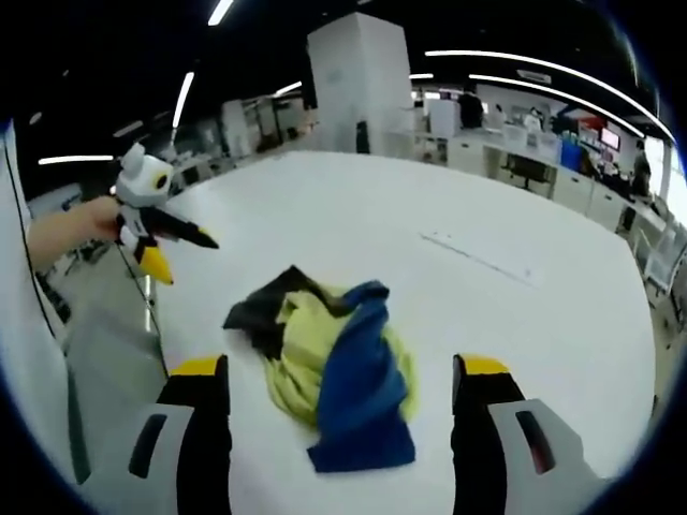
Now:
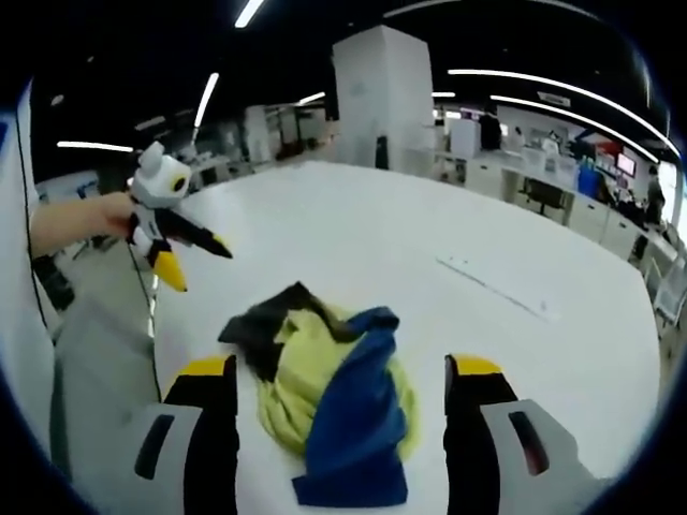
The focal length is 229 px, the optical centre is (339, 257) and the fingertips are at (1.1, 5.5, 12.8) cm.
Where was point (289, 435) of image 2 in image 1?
[301, 405]
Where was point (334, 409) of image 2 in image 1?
[337, 377]
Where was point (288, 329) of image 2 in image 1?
[288, 309]
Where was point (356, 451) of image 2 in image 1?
[363, 413]
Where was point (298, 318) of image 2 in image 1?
[297, 298]
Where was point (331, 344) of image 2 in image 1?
[329, 319]
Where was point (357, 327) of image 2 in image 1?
[351, 300]
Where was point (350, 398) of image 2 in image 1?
[351, 365]
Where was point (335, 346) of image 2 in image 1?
[333, 319]
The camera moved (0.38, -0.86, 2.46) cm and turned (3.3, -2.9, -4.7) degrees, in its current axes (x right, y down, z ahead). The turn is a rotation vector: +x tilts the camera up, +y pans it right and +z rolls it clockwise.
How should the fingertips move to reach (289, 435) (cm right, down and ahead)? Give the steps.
Match in image 1: (301, 405)
Lens distortion: too large to triangulate
Depth by eye: about 16.5 cm
Right of the camera: about -4.8 cm
Down from the camera: about 16.9 cm
From the fingertips = (right, down, depth) - fingertips = (-4.8, 16.9, 16.5) - (1.1, 5.5, 12.8) = (-5.9, 11.4, 3.7) cm
Would closing now pinch that exact spot? no
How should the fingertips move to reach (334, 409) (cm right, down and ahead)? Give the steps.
Match in image 1: (337, 377)
Lens distortion: too large to triangulate
Depth by eye: about 16.2 cm
Right of the camera: about -0.4 cm
Down from the camera: about 12.8 cm
From the fingertips = (right, down, depth) - fingertips = (-0.4, 12.8, 16.2) - (1.1, 5.5, 12.8) = (-1.5, 7.3, 3.4) cm
Would closing now pinch that exact spot? no
